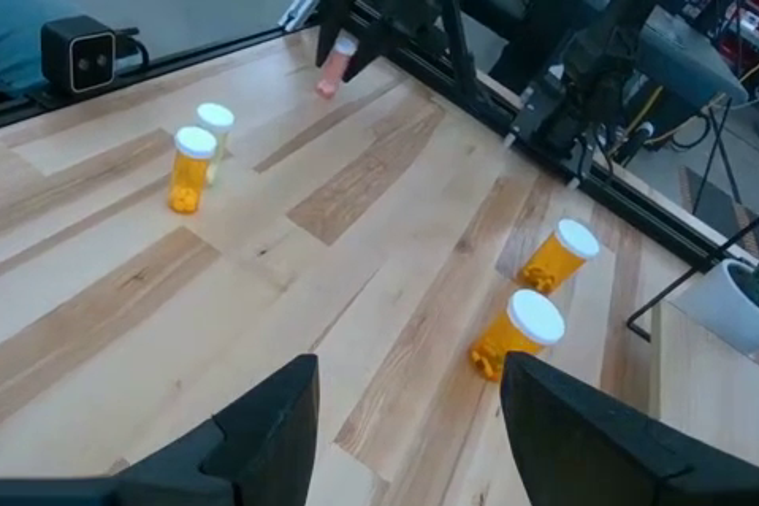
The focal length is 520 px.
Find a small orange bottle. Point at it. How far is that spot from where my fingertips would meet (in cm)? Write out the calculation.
Where the fingertips would meet: at (415, 376), depth: about 10.9 cm
Small orange bottle: at (194, 141), depth: about 34.5 cm
Forward = object depth - fingertip depth = 34.5 - 10.9 = 23.6 cm
Right of the fingertips: about -12.6 cm
Down from the fingertips: about -11.7 cm
Distance = sqrt(forward^2 + right^2 + down^2) = sqrt(23.6^2 + (-12.6)^2 + (-11.7)^2) = 29.2 cm
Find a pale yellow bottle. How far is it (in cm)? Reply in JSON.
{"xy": [216, 118], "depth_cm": 37.0}
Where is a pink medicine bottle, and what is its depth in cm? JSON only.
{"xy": [335, 64], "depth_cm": 59.0}
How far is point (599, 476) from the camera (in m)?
0.068
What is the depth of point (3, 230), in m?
0.314
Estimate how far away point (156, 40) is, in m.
0.505
